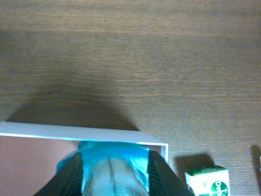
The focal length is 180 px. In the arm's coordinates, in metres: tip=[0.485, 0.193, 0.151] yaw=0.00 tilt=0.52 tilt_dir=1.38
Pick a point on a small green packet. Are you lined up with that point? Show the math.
Small green packet: pixel (208, 179)
Spot straight below the gripper: (98, 132)
Gap right in the image ~ 0.149 m
Gap up in the image ~ -0.065 m
Image right, in the arm's axes = (cos(yaw), sin(yaw)) = (cos(0.00), sin(0.00)) = (1.000, 0.000)
Image up, in the arm's axes = (-sin(yaw), cos(yaw)) = (0.000, 1.000)
Move = gap right * image right + gap up * image up = 0.149 * (1.000, 0.000) + (-0.065) * (0.000, 1.000) = (0.149, -0.065) m
Target = tip + move = (0.485, 0.193) + (0.149, -0.065) = (0.634, 0.128) m
Length of the move = sqrt(0.149**2 + (-0.065)**2) = 0.163 m
Lined up (within 0.02 m)? 0.163 >= 0.02, so no
